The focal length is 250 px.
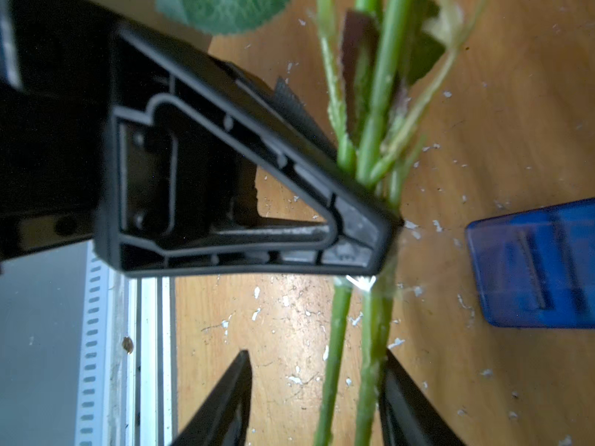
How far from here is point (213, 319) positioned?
236 millimetres

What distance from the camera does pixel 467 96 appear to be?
18.3 cm

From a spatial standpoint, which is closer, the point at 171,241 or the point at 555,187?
the point at 171,241

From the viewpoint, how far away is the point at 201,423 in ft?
0.213

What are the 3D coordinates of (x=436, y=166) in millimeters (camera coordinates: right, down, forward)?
(104, -39, 183)

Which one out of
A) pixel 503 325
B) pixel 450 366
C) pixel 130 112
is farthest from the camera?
pixel 450 366

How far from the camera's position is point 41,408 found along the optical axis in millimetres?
307

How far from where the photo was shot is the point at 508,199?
16.2 cm

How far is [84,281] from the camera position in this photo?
0.321m

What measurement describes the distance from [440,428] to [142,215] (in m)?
0.097

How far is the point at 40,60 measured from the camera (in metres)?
0.054

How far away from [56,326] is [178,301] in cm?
20.2

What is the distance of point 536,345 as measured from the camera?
0.471ft

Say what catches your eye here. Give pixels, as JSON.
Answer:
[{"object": "dispenser", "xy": [563, 262]}]

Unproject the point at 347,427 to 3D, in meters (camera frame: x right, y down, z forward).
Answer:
(0.036, 0.135, 0.175)

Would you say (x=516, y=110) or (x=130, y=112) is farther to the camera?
(x=516, y=110)

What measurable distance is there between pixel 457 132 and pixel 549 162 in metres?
0.057

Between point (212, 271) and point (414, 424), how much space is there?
66 mm
